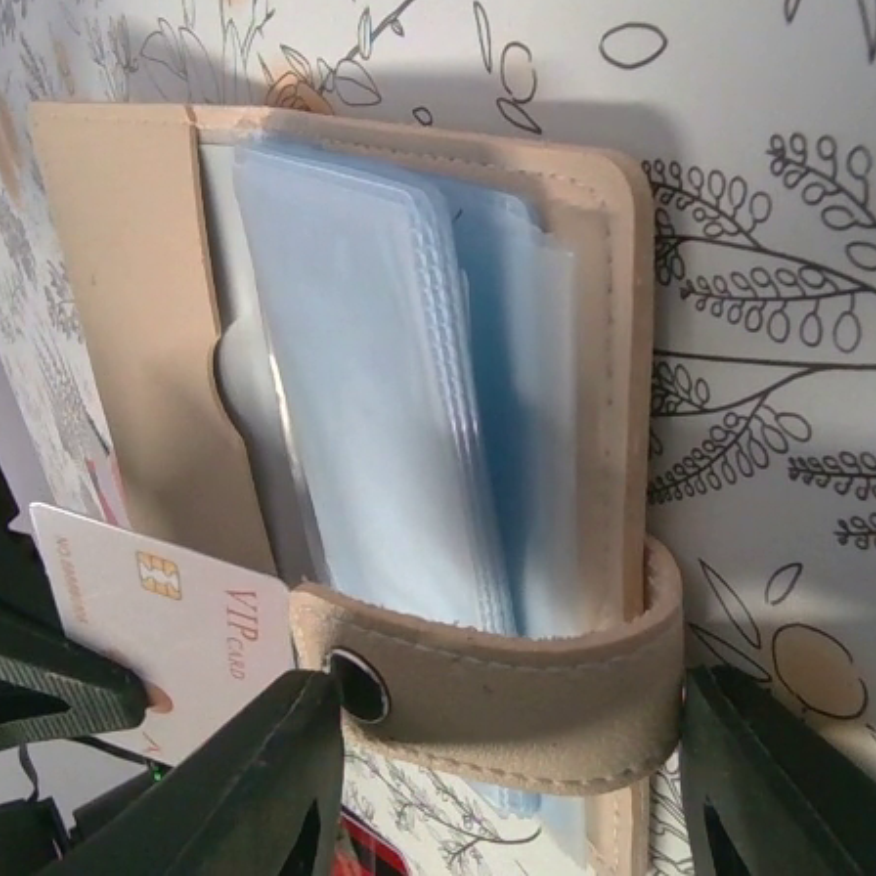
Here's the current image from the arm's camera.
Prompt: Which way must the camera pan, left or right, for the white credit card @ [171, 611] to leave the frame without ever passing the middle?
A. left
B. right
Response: B

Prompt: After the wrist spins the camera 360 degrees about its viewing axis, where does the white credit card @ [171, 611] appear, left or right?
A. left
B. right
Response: A

